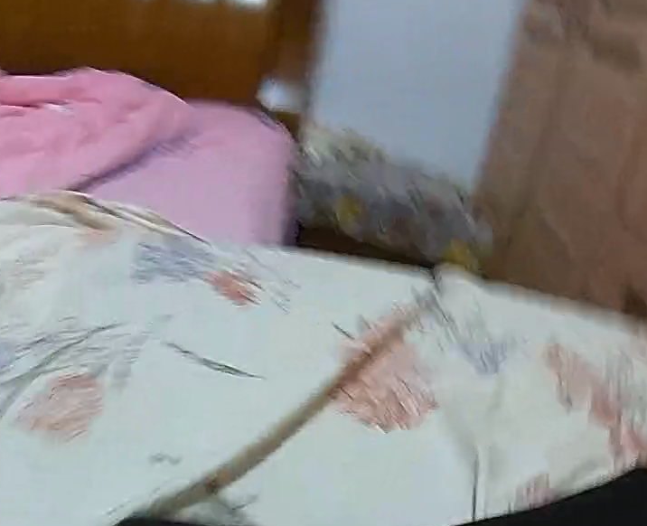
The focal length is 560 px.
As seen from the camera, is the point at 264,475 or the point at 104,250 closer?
the point at 264,475

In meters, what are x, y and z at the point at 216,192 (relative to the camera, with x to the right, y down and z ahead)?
(-0.181, -0.126, 0.952)

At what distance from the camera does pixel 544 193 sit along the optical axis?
137.2 cm

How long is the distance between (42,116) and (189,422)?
3.165 feet

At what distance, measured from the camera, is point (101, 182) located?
0.885 metres

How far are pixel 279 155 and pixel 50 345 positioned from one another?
1.036 metres

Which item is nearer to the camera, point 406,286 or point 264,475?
point 264,475

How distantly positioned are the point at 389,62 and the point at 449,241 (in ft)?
2.068

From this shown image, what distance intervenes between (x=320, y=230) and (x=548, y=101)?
0.733 m

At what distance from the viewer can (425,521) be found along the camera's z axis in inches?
10.11

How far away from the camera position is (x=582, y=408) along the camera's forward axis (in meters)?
0.379

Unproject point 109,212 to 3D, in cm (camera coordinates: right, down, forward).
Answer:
(-27.0, -7.2, 68.2)

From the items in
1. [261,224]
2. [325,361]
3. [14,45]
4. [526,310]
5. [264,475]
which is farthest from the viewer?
[14,45]

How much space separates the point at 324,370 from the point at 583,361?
0.243 metres

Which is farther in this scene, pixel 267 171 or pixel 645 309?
pixel 267 171

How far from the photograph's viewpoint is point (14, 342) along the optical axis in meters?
0.324

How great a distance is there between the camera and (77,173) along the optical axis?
838 mm

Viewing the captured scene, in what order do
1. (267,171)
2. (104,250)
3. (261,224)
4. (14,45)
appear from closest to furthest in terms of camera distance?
(104,250), (261,224), (267,171), (14,45)

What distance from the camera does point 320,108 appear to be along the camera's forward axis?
1.771m

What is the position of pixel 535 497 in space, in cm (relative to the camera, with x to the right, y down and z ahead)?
(12.5, 12.5, 28.2)

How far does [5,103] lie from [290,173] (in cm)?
70.3

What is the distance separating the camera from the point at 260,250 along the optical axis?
48.6cm

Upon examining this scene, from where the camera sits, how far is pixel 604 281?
105.6cm
